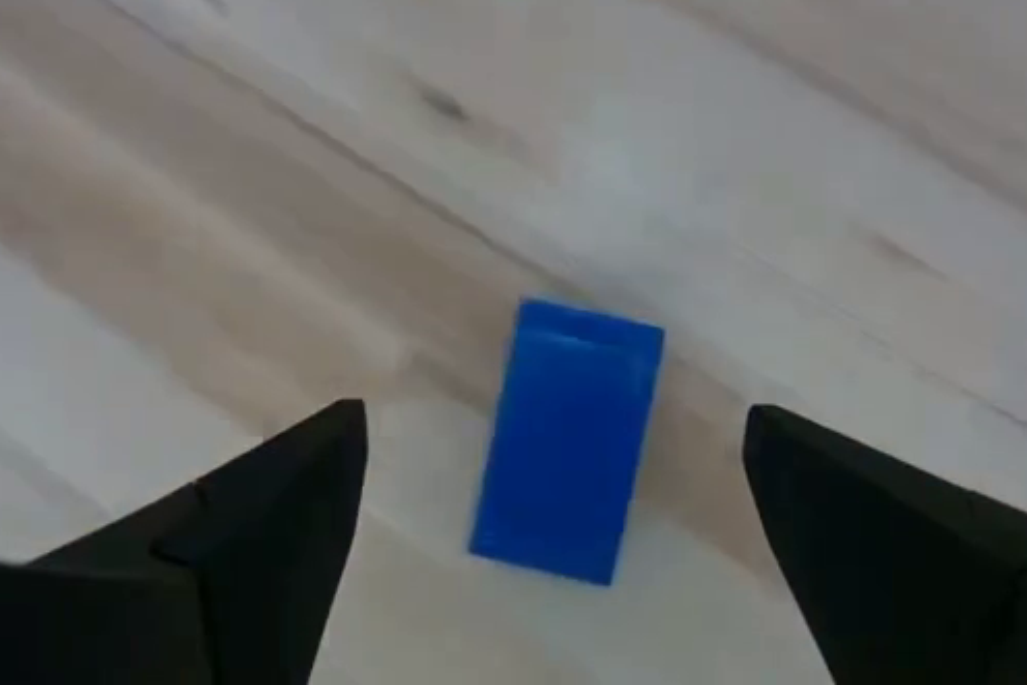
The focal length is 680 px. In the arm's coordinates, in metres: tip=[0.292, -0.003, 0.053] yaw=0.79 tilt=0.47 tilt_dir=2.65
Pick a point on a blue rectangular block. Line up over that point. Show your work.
Blue rectangular block: at (584, 354)
Spot straight below the gripper: (572, 413)
Error right in the image ≈ 0.004 m
Error up in the image ≈ 0.013 m
Image right, in the arm's axes = (cos(yaw), sin(yaw)) = (cos(0.79), sin(0.79)) = (0.704, 0.710)
Image up, in the arm's axes = (-sin(yaw), cos(yaw)) = (-0.710, 0.704)
Move = error right × image right + error up × image up = 0.004 × (0.704, 0.710) + 0.013 × (-0.710, 0.704) = (-0.006, 0.012) m
New position = tip + move = (0.292, -0.003) + (-0.006, 0.012) = (0.286, 0.009) m
Length of the move = √((-0.006)² + 0.012²) = 0.013 m
Already lined up (within 0.02 m)? 0.013 < 0.02, so yes
